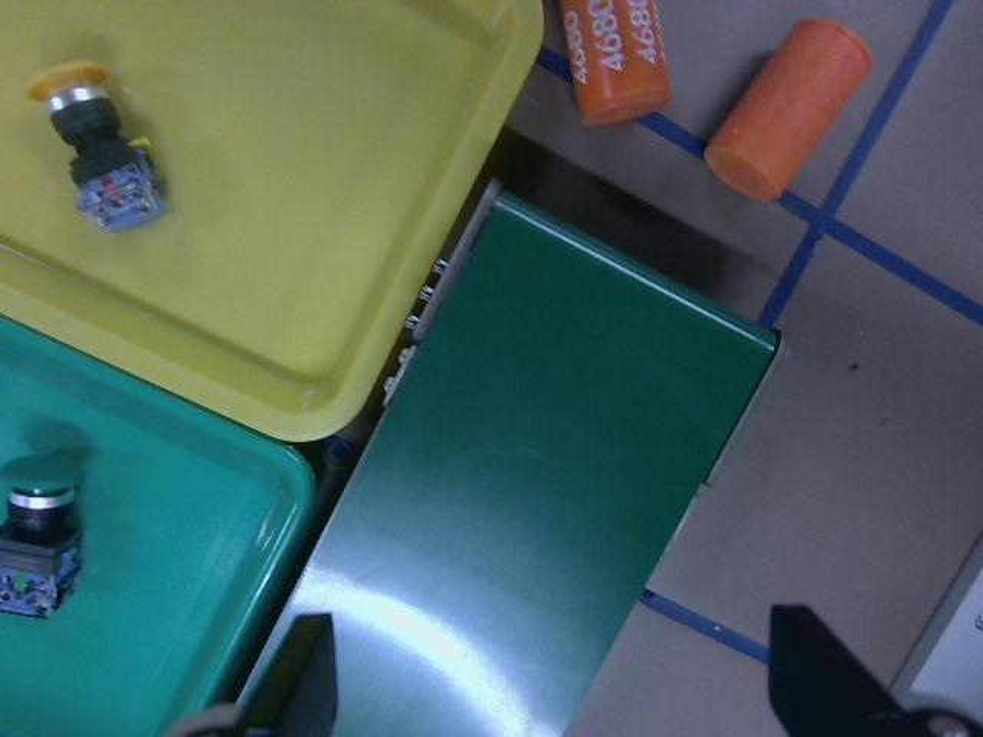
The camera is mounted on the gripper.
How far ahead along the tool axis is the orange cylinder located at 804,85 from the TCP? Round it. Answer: 8 inches.
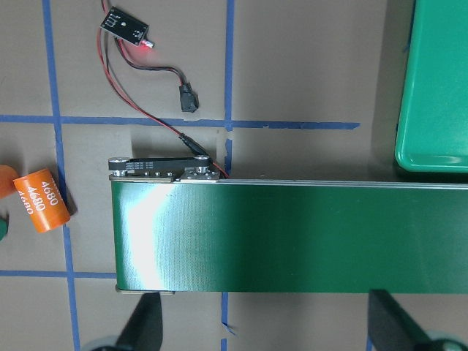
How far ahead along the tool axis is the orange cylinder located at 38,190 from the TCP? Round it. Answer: 12 inches.
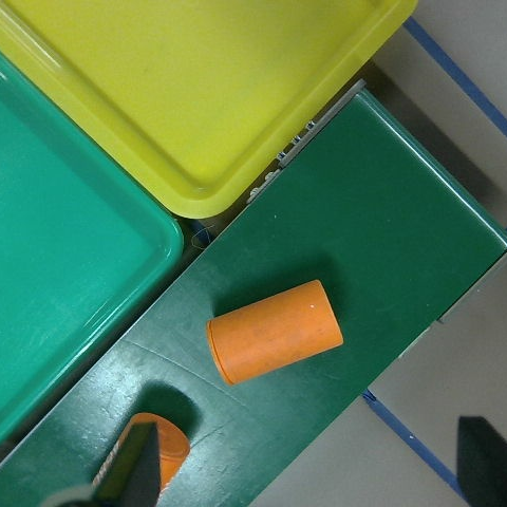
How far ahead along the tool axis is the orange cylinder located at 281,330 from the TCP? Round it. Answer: 6 inches.
